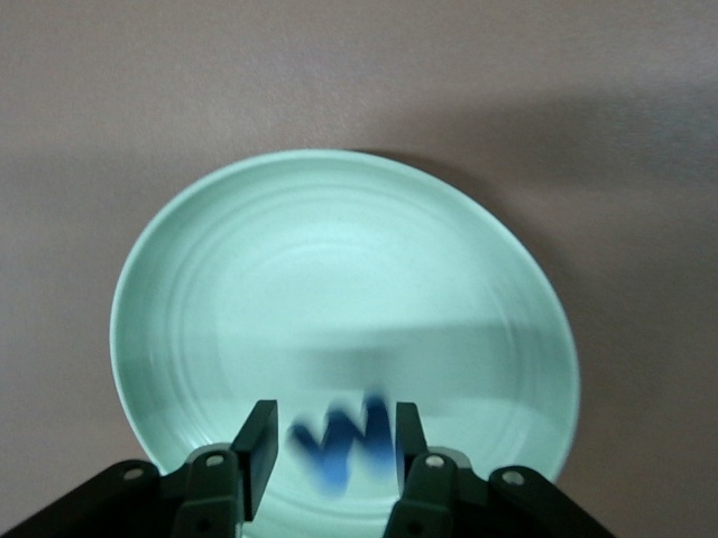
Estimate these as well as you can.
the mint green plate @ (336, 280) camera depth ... 190 mm
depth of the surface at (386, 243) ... 180 mm
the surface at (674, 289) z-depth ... 172 mm
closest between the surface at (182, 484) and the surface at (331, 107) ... the surface at (182, 484)
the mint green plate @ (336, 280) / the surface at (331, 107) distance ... 72 mm
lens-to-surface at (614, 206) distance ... 167 mm
